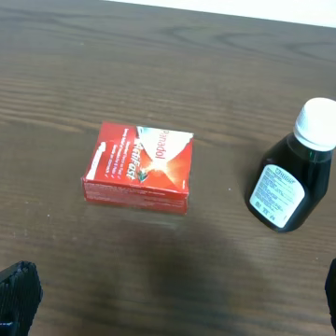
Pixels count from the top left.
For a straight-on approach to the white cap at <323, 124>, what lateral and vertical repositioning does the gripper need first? The move is 90 mm right and 16 mm up.
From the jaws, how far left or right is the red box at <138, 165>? 30 mm left, more or less.
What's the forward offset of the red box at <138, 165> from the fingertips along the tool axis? Approx. 154 mm.
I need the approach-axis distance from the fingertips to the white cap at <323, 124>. I'd say 105 mm.
